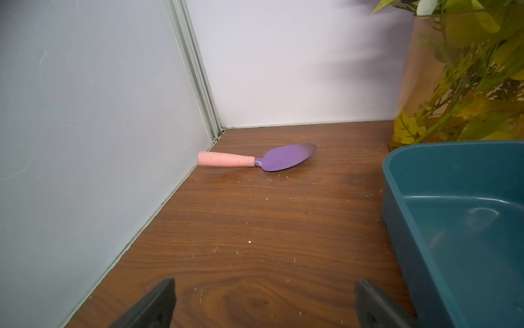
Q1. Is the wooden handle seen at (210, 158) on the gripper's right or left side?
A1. Left, I think.

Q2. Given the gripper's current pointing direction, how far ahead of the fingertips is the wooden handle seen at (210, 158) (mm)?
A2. 262 millimeters.

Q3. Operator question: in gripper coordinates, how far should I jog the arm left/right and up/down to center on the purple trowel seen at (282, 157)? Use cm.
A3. Aligning the claw with the purple trowel seen at (282, 157) in gripper coordinates takes 3.8 centimeters to the right and 3.6 centimeters down.

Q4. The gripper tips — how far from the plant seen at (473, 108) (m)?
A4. About 0.306 meters.

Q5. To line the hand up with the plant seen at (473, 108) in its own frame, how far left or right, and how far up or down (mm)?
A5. The in-plane displacement from the gripper axis to the plant seen at (473, 108) amounts to 250 millimeters to the right and 58 millimeters up.

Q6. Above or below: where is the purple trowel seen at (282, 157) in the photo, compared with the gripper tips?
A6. The purple trowel seen at (282, 157) appears above the gripper tips in the photo.

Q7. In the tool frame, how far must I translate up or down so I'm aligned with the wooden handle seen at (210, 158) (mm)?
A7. The gripper's vertical error to the wooden handle seen at (210, 158), expressed in its own frame, is 41 millimeters down.

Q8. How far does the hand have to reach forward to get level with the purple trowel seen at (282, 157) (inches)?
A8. About 10.0 inches along the axis.

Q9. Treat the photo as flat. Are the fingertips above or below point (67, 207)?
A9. The fingertips appear below point (67, 207) in the photo.

